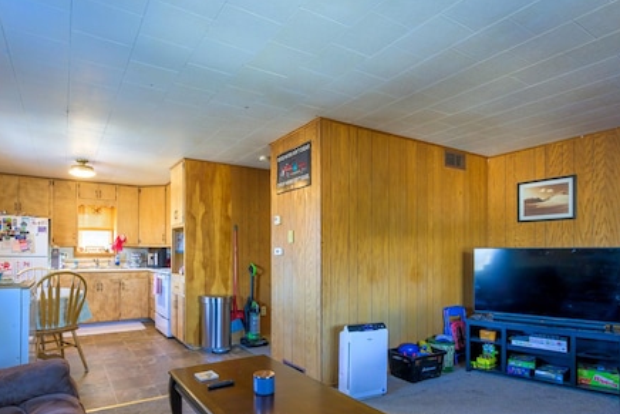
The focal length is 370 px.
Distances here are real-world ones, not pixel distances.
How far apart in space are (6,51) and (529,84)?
354 cm

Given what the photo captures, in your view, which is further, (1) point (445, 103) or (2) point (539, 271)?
(2) point (539, 271)

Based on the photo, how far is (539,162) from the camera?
14.8 ft

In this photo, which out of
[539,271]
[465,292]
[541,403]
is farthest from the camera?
[465,292]

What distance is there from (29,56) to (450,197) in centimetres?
419

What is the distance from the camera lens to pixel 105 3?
1.82 m

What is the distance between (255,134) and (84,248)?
4.40m

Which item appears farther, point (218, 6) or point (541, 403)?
point (541, 403)

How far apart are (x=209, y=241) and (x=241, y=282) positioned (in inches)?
29.5

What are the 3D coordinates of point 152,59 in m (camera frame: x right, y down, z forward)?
(-1.02, -0.94, 2.34)

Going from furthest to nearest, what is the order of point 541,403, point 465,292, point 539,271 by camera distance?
point 465,292 > point 539,271 > point 541,403

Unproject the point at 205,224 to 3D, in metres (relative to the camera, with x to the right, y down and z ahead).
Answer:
(-1.43, 0.24, 4.79)

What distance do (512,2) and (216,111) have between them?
219 centimetres

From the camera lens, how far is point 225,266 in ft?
16.0

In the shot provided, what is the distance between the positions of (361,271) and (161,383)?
7.16ft

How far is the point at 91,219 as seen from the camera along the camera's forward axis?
6243 mm

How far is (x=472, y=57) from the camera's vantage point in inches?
99.2

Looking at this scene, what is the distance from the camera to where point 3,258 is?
491cm

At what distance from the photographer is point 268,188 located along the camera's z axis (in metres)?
5.44

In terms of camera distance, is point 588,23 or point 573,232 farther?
point 573,232

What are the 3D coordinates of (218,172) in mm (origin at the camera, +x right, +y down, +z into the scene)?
(-1288, -453, 4980)

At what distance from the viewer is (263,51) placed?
2326 millimetres

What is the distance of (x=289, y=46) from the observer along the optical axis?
2278 mm
